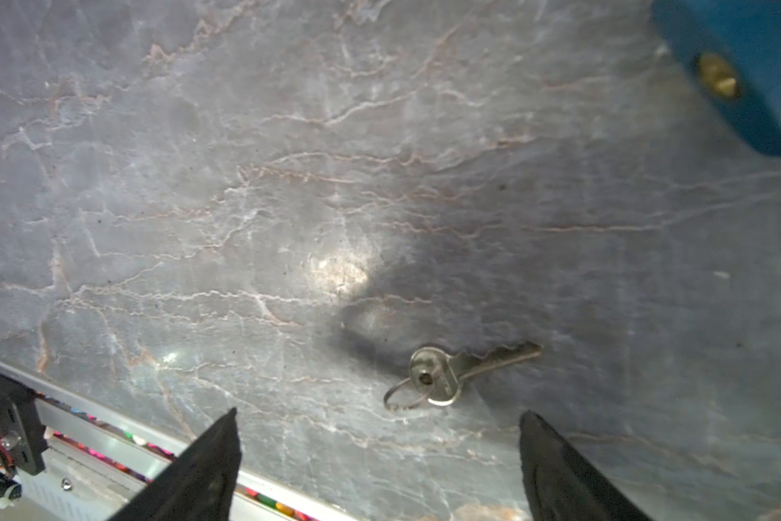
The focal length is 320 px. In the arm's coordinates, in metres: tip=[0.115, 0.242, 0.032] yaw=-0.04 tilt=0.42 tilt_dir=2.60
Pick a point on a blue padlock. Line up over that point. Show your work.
Blue padlock: pixel (744, 26)
Where the gripper would land: (399, 381)
Gap right in the picture: about 0.065 m
Gap up in the picture: about 0.094 m
Picture right, in the arm's axes = (cos(yaw), sin(yaw)) = (cos(-0.04), sin(-0.04)) = (0.999, -0.040)
Picture up, in the arm's axes = (-sin(yaw), cos(yaw)) = (0.040, 0.999)
Move = gap right * picture right + gap up * picture up = 0.065 * (0.999, -0.040) + 0.094 * (0.040, 0.999) = (0.069, 0.091) m
New position = tip + move = (0.115, 0.242) + (0.069, 0.091) = (0.184, 0.333) m
Distance to move = sqrt(0.069^2 + 0.091^2) = 0.114 m
Lined up already (within 0.02 m)? 0.114 >= 0.02, so no
